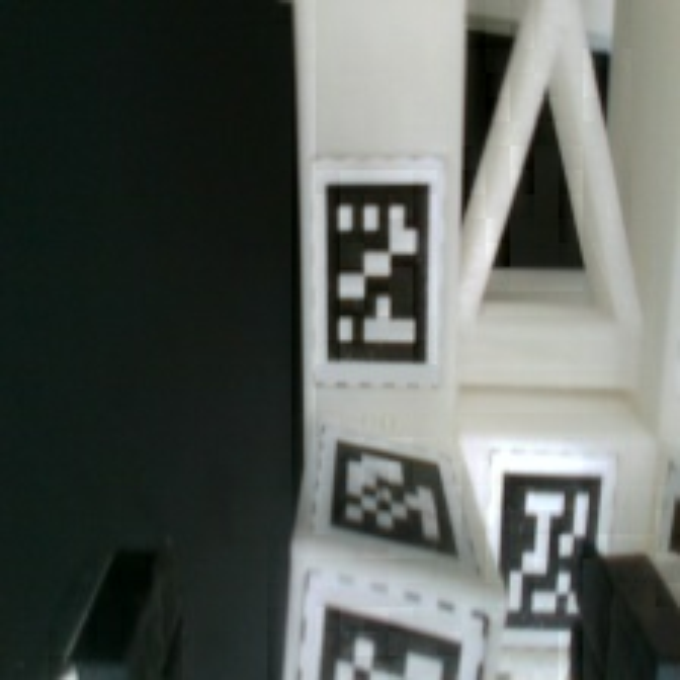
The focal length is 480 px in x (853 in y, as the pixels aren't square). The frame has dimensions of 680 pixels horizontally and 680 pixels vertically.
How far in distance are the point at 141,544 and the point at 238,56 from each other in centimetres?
12.8

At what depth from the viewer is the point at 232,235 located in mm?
194

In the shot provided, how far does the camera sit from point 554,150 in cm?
17.5

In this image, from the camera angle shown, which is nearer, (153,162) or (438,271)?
(438,271)

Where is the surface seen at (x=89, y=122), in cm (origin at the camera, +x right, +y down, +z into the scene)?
(-10.1, -4.7, 19.0)

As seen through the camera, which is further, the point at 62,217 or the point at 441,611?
the point at 62,217

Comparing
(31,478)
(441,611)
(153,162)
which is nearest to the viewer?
(441,611)

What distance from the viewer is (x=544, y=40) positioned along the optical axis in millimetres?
93

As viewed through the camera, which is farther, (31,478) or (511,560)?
(31,478)

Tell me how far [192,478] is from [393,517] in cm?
15.3

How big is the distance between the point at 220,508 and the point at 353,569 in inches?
6.14

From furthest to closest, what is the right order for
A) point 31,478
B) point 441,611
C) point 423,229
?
point 31,478 → point 423,229 → point 441,611

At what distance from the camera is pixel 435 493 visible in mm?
83

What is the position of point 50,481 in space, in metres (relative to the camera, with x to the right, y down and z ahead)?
(-0.130, 0.036, 0.213)

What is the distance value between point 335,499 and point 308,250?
2.8 centimetres

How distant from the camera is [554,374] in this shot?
0.317 ft

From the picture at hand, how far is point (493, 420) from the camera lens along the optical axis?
94mm

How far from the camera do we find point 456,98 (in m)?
0.085

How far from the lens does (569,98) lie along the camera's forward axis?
3.68 inches

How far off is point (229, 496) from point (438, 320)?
14.4 cm

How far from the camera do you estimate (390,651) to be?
0.069 meters

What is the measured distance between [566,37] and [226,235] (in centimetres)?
13.7

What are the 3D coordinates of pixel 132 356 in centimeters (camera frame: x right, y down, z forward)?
(-9.0, 0.5, 20.3)
